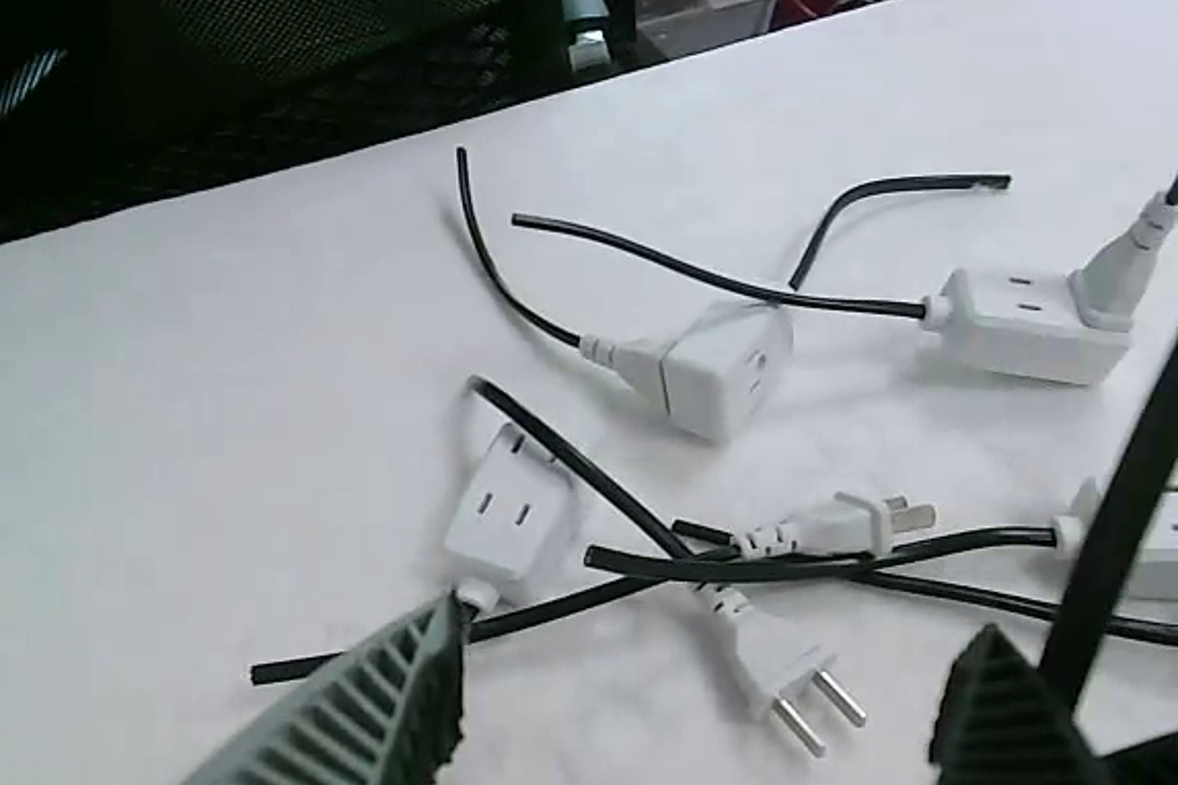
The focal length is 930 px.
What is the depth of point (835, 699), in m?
0.203
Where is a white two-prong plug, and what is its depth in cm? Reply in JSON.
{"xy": [778, 658], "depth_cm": 21.0}
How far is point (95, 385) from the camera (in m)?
0.287
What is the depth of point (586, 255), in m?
0.292
